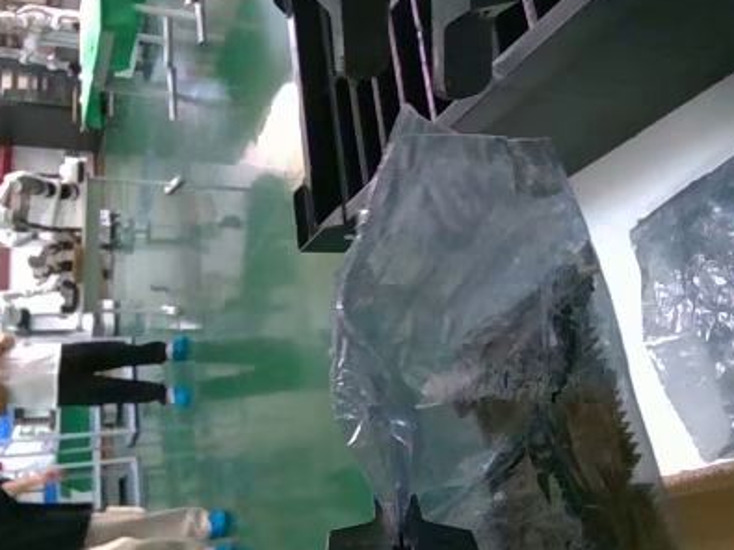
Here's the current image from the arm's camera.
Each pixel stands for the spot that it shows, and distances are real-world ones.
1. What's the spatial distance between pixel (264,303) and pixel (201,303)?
1157mm
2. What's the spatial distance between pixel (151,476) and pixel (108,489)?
703mm
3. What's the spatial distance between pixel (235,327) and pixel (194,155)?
1504mm
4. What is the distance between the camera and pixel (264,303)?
3623mm
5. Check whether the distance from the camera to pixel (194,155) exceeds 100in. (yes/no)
yes
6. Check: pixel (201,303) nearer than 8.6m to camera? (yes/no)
yes
